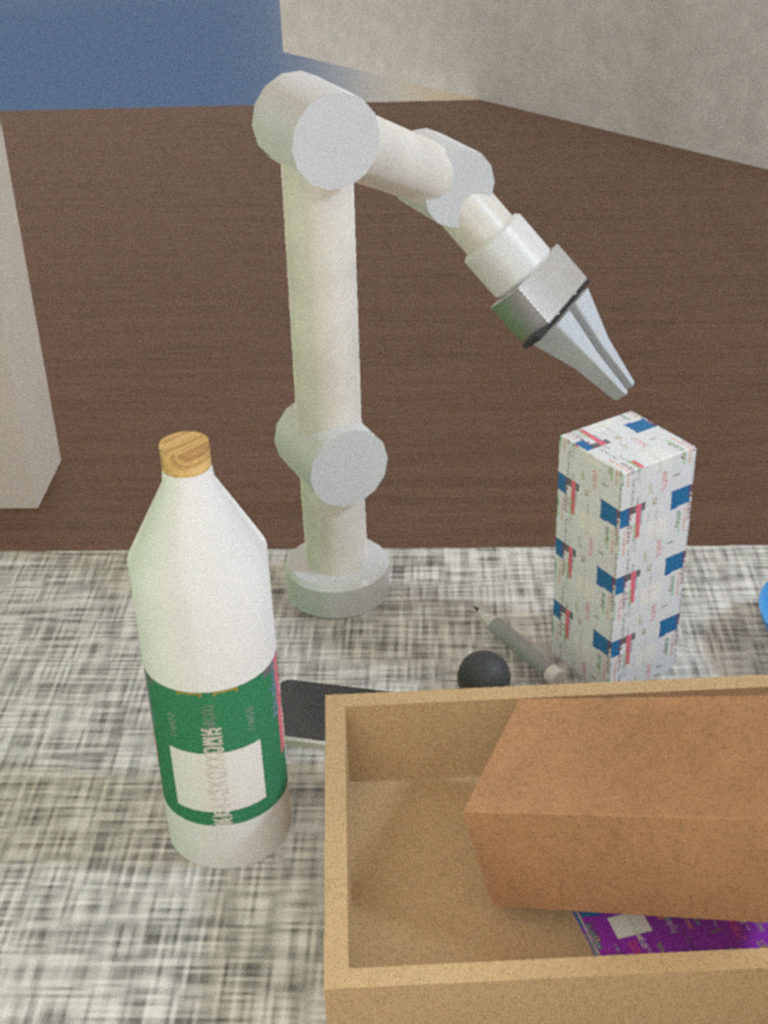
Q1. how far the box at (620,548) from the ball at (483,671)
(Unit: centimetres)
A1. 14.6

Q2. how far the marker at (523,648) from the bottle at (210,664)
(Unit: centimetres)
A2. 35.3

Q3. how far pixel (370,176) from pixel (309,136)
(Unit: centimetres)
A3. 11.3

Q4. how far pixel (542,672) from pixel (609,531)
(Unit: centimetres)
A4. 15.0

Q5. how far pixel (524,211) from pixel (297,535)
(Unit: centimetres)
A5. 187.4

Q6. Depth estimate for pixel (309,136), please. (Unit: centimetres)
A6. 97.1

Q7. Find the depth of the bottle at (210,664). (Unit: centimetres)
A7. 85.2

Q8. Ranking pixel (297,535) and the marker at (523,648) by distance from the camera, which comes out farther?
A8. pixel (297,535)

